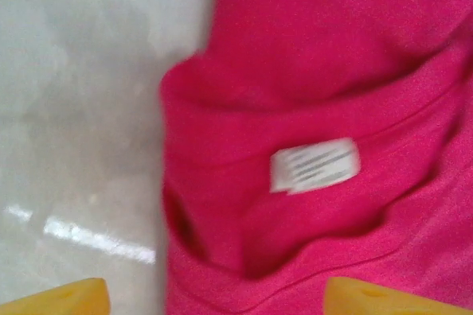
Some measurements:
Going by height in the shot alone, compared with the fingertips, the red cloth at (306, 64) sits higher.
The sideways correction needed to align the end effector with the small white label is 3.1 cm right.
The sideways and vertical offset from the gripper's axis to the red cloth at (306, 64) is 3.3 cm right and 5.9 cm up.
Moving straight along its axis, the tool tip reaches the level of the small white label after 4.0 cm.
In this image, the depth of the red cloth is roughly 11.2 cm.
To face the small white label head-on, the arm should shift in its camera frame up.
